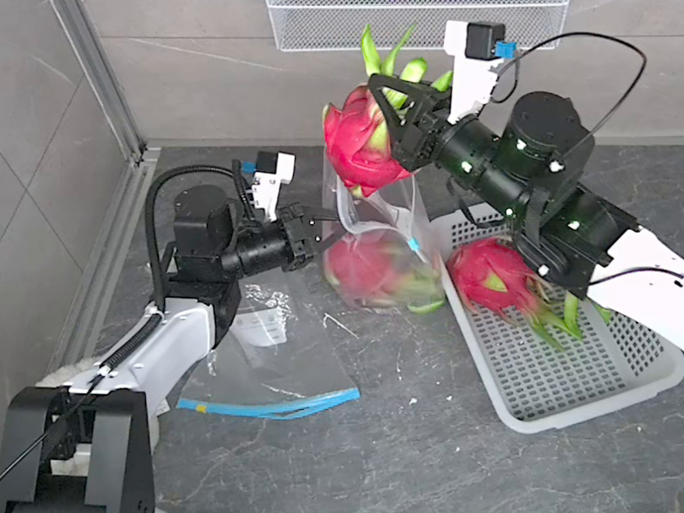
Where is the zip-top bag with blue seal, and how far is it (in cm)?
(275, 360), 94.3 cm
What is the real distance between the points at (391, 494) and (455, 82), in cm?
55.9
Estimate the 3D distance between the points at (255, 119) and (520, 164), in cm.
81.7
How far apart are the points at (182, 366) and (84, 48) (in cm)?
70.9
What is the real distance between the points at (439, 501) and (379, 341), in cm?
24.1
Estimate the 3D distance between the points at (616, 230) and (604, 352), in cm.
46.8
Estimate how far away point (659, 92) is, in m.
1.174
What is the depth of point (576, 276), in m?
0.540
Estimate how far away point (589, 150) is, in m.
0.502
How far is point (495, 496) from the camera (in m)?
0.826
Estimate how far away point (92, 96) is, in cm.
113.4
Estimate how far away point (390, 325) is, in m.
0.983
